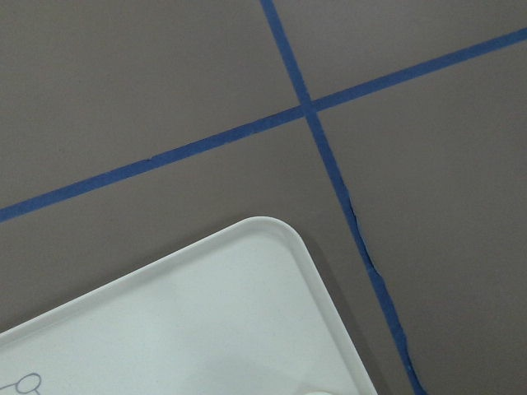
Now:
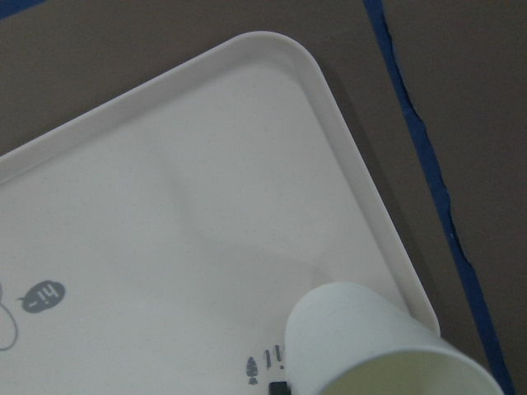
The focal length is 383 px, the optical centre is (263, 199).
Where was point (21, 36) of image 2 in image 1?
[84, 213]
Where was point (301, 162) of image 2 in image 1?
[291, 309]
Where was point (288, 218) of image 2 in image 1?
[281, 353]
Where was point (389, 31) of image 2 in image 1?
[355, 212]
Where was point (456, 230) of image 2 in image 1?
[412, 363]
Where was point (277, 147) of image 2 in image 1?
[272, 297]
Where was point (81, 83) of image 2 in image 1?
[126, 248]
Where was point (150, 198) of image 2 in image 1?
[173, 337]
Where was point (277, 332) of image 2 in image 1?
out of view
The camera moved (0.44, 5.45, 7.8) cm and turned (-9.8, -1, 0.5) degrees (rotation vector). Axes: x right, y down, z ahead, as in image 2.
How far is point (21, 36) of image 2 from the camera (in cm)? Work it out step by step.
Same point in image 1: (84, 213)
Lens distortion: small
Without the rotation = (84, 213) rotated by (9.8, 1, -0.5) degrees = (91, 149)
Disparity in y = 149 - 36 = 113 px
Pixels from centre = 149 - 199 = -50 px
Depth = (focal length * move down - pixels from centre * move ahead) / disparity = (383 * 5.45 - (-50) * 7.8) / 113 = (2087.35 - (-390)) / 113 = 2477.35 / 113 = 21.9 cm
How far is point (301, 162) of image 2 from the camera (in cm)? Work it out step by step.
Same point in image 1: (291, 309)
Lens distortion: small
Without the rotation = (291, 309) rotated by (9.8, 1, -0.5) degrees = (297, 241)
Disparity in y = 241 - 162 = 79 px
Pixels from centre = 241 - 199 = 42 px
Depth = (focal length * move down - pixels from centre * move ahead) / disparity = (383 * 5.45 - 42 * 7.8) / 79 = (2087.35 - 327.6) / 79 = 1759.75 / 79 = 22.3 cm
